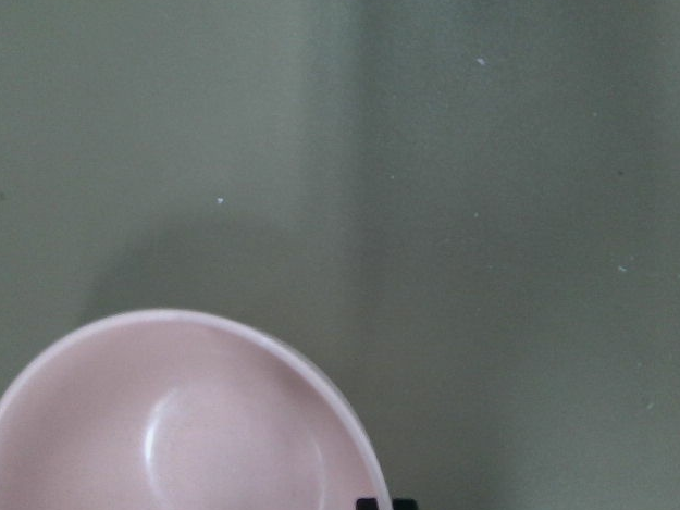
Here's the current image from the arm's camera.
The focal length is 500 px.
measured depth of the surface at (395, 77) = 20.4 cm
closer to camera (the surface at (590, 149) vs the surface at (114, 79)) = the surface at (590, 149)
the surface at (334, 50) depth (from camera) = 20.9 cm
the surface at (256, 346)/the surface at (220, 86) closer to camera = the surface at (256, 346)
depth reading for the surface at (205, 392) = 19.4 cm
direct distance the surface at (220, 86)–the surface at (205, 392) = 12.8 cm
